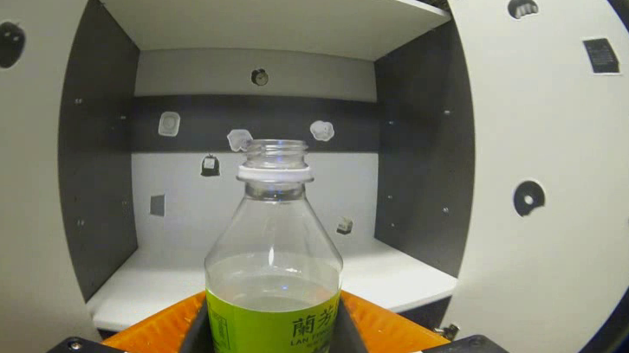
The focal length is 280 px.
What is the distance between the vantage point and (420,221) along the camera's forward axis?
1.416 feet

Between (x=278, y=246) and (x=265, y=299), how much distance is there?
25 millimetres

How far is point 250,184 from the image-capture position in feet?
0.37

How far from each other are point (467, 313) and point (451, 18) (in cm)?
46.3

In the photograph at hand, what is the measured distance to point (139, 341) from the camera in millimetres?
73

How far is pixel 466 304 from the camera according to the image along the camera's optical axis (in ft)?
0.94

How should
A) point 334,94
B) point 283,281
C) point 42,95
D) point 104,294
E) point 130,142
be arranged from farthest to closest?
point 334,94
point 130,142
point 104,294
point 42,95
point 283,281

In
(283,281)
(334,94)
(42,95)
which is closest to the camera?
(283,281)

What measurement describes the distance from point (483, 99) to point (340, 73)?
32.6cm

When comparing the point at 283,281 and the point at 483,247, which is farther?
the point at 483,247

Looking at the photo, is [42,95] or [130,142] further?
[130,142]

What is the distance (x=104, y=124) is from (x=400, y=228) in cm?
52.1

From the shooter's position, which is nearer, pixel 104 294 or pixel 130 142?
pixel 104 294

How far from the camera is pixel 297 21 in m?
0.37

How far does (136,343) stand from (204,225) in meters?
0.40

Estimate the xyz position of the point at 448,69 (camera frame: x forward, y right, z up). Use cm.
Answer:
(34.6, 20.3, 17.4)

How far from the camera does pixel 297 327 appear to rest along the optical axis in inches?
3.73

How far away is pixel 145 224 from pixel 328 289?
436 millimetres

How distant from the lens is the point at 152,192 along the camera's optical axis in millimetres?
419

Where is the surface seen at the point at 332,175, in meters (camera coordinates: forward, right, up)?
(0.530, 0.034, 0.003)

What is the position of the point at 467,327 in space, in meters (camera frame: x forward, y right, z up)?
(0.273, 0.212, -0.222)

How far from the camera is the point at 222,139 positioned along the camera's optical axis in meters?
0.46

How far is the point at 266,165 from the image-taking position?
0.11 metres
